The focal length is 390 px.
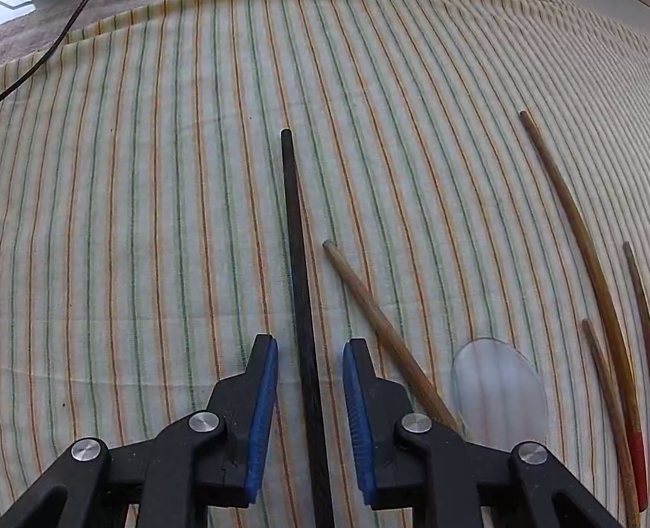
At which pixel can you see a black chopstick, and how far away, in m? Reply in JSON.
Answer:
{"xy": [298, 257], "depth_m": 0.135}

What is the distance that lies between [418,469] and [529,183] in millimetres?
146

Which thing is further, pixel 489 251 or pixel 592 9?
pixel 592 9

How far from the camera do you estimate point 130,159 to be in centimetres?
13.9

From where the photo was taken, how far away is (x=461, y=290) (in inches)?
5.53

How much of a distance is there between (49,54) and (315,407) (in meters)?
0.21

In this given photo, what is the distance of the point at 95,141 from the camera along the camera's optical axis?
0.455 feet

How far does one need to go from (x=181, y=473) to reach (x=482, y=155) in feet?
0.55

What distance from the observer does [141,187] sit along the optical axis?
0.445ft

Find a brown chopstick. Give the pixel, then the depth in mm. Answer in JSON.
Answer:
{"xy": [382, 325], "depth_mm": 130}

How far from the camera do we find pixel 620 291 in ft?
0.50

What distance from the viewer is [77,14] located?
0.496 ft

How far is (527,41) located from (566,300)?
17.6cm

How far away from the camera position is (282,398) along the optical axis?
0.12m

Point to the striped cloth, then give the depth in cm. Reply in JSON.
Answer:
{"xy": [118, 206], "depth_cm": 13.2}

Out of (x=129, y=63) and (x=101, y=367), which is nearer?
(x=101, y=367)

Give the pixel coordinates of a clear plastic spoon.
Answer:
[499,395]

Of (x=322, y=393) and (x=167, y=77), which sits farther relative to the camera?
(x=167, y=77)

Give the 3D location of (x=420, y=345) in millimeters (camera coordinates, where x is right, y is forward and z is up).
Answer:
(34, 132, -29)

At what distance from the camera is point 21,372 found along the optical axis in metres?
0.11

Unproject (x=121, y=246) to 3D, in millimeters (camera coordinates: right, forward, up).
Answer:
(-74, 128, 6)
